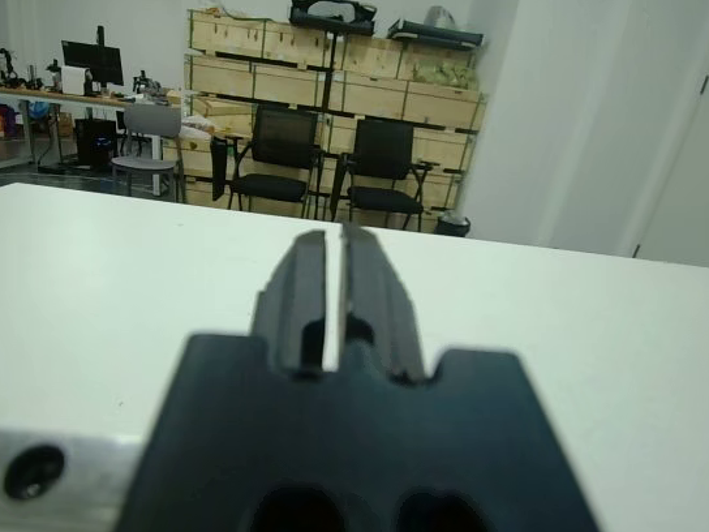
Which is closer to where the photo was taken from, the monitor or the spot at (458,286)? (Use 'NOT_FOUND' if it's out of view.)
The spot at (458,286).
